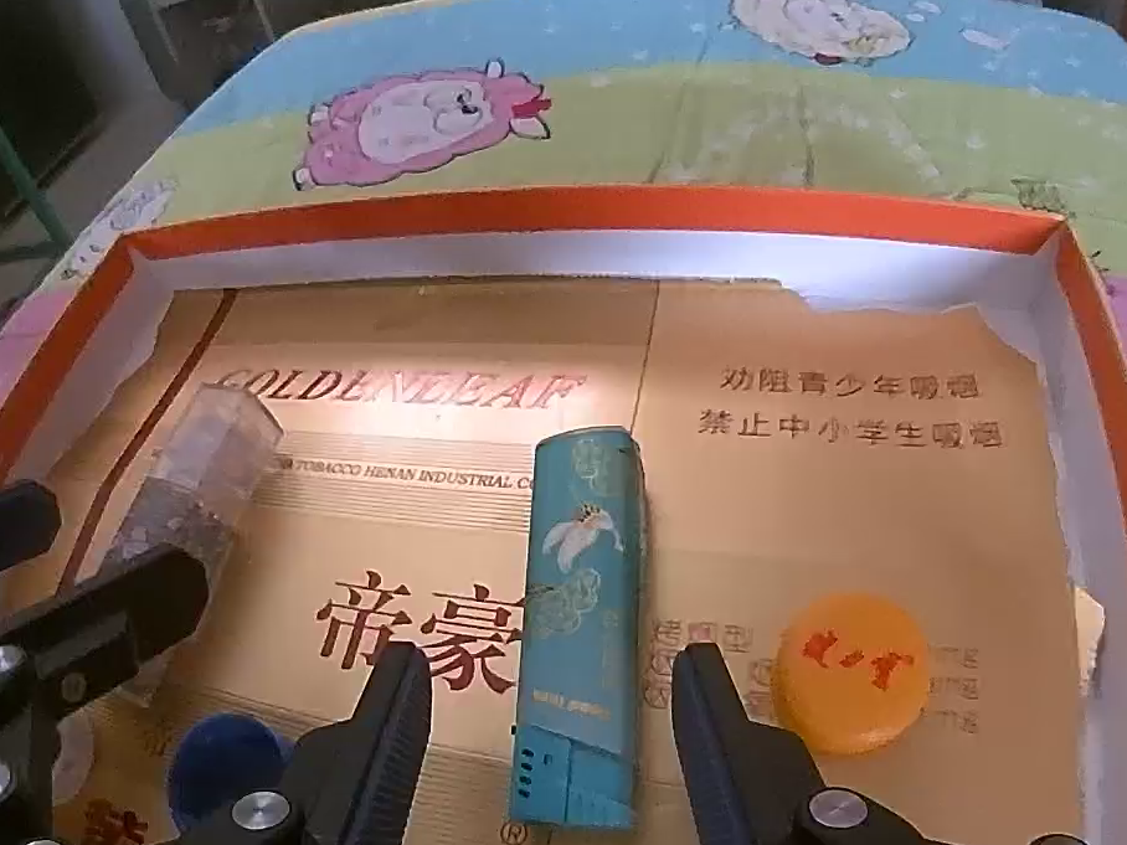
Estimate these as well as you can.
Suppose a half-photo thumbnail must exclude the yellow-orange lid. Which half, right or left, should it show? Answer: left
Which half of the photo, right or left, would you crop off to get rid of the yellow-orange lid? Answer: right
